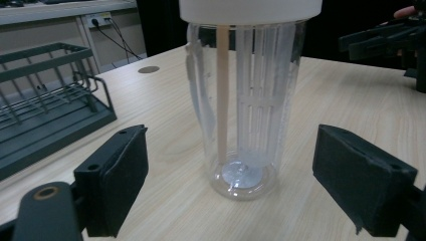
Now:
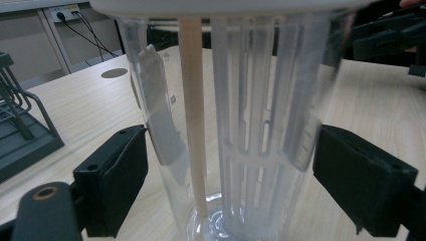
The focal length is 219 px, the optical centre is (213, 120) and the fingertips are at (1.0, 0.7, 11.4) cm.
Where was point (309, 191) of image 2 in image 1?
[302, 154]
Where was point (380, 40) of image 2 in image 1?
[370, 44]
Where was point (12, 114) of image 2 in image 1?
[86, 92]
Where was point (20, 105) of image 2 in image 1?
[87, 88]
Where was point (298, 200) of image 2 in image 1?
[292, 158]
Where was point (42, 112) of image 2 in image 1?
[106, 93]
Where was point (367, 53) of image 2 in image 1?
[359, 55]
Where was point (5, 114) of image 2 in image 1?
[79, 93]
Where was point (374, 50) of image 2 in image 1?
[365, 52]
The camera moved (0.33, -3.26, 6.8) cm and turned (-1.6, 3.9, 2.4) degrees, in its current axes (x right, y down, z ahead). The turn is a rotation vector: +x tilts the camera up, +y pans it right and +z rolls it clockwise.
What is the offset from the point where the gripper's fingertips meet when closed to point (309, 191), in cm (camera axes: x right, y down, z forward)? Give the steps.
In image 1: (302, 154)
Lens distortion: small
Without the rotation = (302, 154) rotated by (1.6, -3.9, -2.4) degrees = (286, 144)
Parallax in y = 144 - 191 = -47 px
Pixels from centre = 144 - 120 = 24 px
Depth = (focal length · move down - pixels from centre · move ahead) / parallax = (219 · (-3.26) - 24 · 6.8) / (-47) = (-713.94 - 163.2) / (-47) = -877.14 / (-47) = 18.7 cm
Right of the camera = (x - centre x) · depth / focal length = (309 - 213) · 18.7 / 219 = 8.2 cm
Down from the camera = (y - centre y) · depth / focal length = (191 - 120) · 18.7 / 219 = 6.1 cm
From the fingertips = (right, down, depth) - fingertips = (8.2, 6.1, 18.7) - (1.0, 0.7, 11.4) = (7.2, 5.4, 7.3) cm
If I closed now, would that point be between the fingertips? no
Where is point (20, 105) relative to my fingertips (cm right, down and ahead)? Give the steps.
In image 1: (87, 88)
Lens distortion: small
Without the rotation = (87, 88) rotated by (1.6, -3.9, -2.4) degrees = (64, 86)
Parallax in x = 64 - 20 = 44 px
Pixels from centre = 64 - 213 = -149 px
Depth = (focal length · move right - pixels from centre · move ahead) / parallax = (219 · 0.33 - (-149) · 6.8) / 44 = (72.27 - (-1013.2)) / 44 = 1085.47 / 44 = 24.7 cm
Right of the camera ≈ -22.0 cm
Down from the camera ≈ -1.7 cm
From the fingertips = (right, down, depth) - fingertips = (-22.0, -1.7, 24.7) - (1.0, 0.7, 11.4) = (-23.0, -2.4, 13.3) cm
If I closed now, would that point be between the fingertips? no
